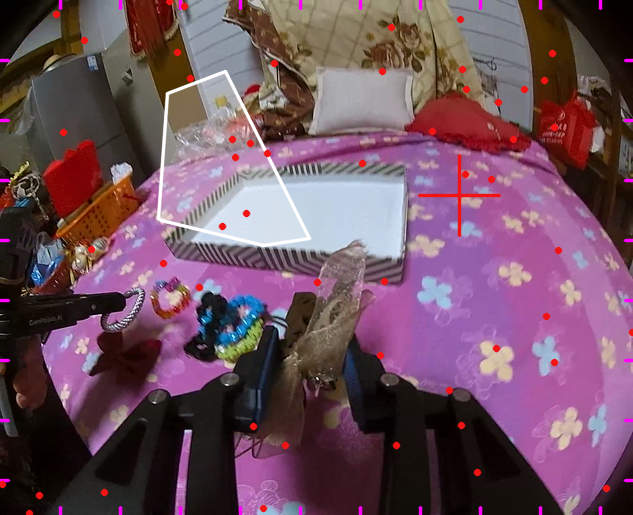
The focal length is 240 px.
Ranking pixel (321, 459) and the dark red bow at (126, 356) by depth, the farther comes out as the dark red bow at (126, 356).
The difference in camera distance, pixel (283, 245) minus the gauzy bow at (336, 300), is 19.4 cm.
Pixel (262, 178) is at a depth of 45.1 cm.
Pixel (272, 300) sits 24.7 cm from the camera.
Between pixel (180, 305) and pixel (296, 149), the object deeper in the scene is pixel (296, 149).
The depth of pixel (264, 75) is 84.5 cm.
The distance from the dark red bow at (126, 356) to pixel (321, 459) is 24.6 cm.
